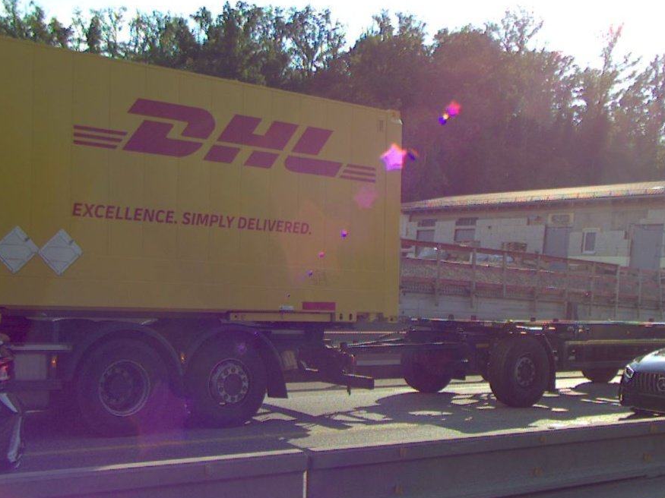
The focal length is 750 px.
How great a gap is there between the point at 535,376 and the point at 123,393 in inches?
263

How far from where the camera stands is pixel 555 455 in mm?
6451

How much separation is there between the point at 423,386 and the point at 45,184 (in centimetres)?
784

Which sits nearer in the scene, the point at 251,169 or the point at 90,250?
the point at 90,250

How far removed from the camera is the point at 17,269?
733 cm

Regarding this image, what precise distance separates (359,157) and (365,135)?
297 mm

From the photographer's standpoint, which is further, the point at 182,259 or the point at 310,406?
the point at 310,406

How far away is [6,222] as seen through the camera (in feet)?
24.0

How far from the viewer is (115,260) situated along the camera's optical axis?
793 cm

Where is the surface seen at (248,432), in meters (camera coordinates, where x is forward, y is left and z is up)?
(8.20, 0.95, -1.97)

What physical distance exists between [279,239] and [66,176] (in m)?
2.64

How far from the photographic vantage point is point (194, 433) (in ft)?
26.1

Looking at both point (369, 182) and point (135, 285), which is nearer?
point (135, 285)

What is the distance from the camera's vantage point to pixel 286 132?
935 cm

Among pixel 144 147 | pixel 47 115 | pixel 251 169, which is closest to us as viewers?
pixel 47 115

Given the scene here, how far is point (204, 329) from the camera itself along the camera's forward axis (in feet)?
28.5

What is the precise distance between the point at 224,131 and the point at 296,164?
1040mm

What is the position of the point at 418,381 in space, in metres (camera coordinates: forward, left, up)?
(13.30, -1.50, -2.26)

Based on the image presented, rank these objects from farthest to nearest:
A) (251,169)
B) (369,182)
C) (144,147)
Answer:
1. (369,182)
2. (251,169)
3. (144,147)

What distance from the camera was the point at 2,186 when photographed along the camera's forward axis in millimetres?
7298

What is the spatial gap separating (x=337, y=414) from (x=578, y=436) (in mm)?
3698

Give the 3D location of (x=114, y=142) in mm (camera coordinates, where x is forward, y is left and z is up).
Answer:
(8000, 2360, 1102)

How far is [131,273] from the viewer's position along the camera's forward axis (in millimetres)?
8006
